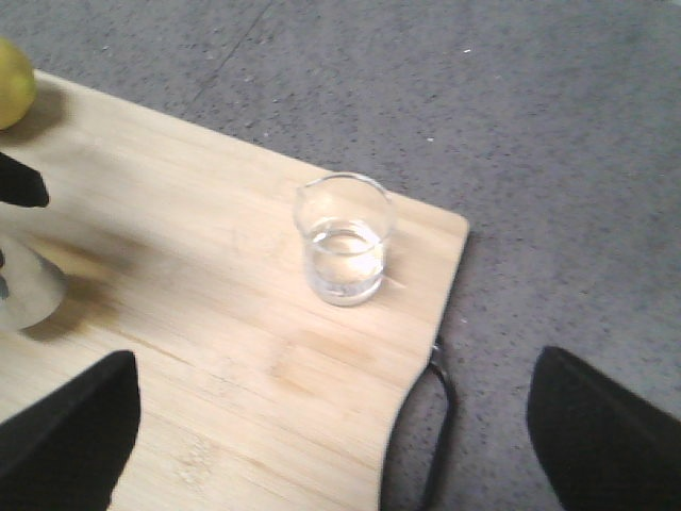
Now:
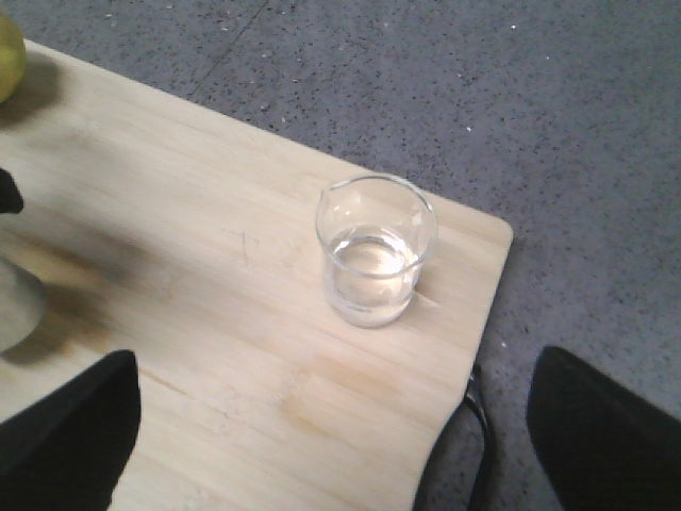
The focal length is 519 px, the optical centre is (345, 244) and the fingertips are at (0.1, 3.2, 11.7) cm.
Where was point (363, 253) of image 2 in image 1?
[337, 243]
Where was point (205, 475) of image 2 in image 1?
[207, 428]
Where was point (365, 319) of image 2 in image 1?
[341, 299]
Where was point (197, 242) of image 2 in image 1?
[193, 238]
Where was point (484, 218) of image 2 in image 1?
[443, 213]
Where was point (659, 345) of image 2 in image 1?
[599, 319]
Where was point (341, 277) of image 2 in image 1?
[318, 262]
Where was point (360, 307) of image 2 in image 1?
[336, 288]
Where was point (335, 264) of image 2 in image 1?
[313, 250]
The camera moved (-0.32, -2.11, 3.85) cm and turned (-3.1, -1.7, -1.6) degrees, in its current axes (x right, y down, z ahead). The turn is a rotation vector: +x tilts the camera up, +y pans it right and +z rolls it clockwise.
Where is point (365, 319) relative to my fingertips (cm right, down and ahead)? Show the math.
In image 1: (341, 299)
Lens distortion: small
With the camera's turn undone = (341, 299) rotated by (3.1, 1.7, 1.6) degrees = (355, 271)
Parallax in y = 271 - 319 = -48 px
Pixels from centre = 271 - 244 = 27 px
Depth = (focal length * move down - pixels from centre * move ahead) / parallax = (519 * (-2.11) - 27 * 3.85) / (-48) = (-1095.09 - 103.95) / (-48) = -1199.04 / (-48) = 25.0 cm
Right of the camera = (x - centre x) * depth / focal length = (365 - 345) * 25.0 / 519 = 1.0 cm
Down from the camera = (y - centre y) * depth / focal length = (319 - 244) * 25.0 / 519 = 3.6 cm
Offset = (right, down, depth) - fingertips = (1.0, 3.6, 25.0) - (0.1, 3.2, 11.7) = (0.9, 0.4, 13.3) cm
Between the fingers? no
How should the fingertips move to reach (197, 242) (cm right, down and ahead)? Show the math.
In image 1: (193, 238)
Lens distortion: small
With the camera's turn undone = (193, 238) rotated by (3.1, 1.7, 1.6) degrees = (210, 206)
Parallax in y = 206 - 242 = -36 px
Pixels from centre = 206 - 244 = -38 px
Depth = (focal length * move down - pixels from centre * move ahead) / parallax = (519 * (-2.11) - (-38) * 3.85) / (-36) = (-1095.09 - (-146.3)) / (-36) = -948.79 / (-36) = 26.4 cm
Right of the camera = (x - centre x) * depth / focal length = (197 - 345) * 26.4 / 519 = -7.5 cm
Down from the camera = (y - centre y) * depth / focal length = (242 - 244) * 26.4 / 519 = -0.1 cm
Offset = (right, down, depth) - fingertips = (-7.5, -0.1, 26.4) - (0.1, 3.2, 11.7) = (-7.6, -3.3, 14.7) cm
Between the fingers? no
